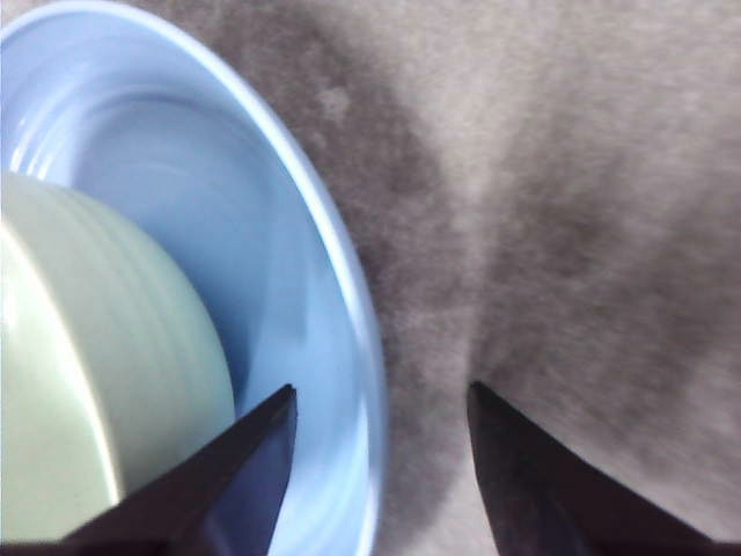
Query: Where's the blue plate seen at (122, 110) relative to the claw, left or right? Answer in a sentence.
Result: With the gripper as reference, the blue plate seen at (122, 110) sits to the left.
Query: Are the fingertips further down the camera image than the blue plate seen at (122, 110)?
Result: Yes.
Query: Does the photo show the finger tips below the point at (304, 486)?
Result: No.
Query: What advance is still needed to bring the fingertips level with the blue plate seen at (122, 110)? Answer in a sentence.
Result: The forward offset of the blue plate seen at (122, 110) from the gripper's fingertips along the tool axis is 6.2 centimetres.
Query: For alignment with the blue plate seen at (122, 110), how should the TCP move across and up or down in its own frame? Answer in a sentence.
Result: Aligning the claw with the blue plate seen at (122, 110) in the gripper frame takes 7.8 centimetres to the left and 6.2 centimetres up.
